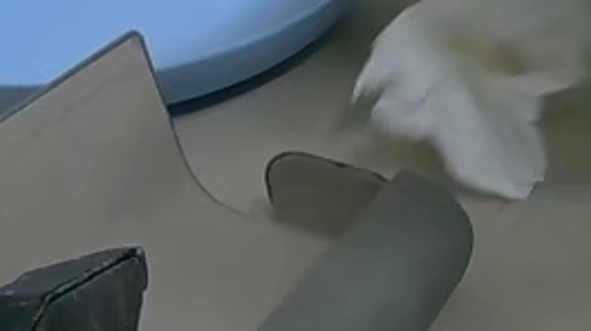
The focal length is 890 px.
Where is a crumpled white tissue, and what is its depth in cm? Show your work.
Position in the image: (475, 79)
Edges: (387, 29), (548, 95)
Size in pixels = √((548 − 387)² + (95 − 29)²) = 174 px
Real size ≈ 5.2 cm
Depth = focal length × real size ÷ size in pixels = 890 × 5.2 ÷ 174 = 26.6 cm
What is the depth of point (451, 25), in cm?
26.8
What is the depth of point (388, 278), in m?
0.18
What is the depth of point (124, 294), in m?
0.10
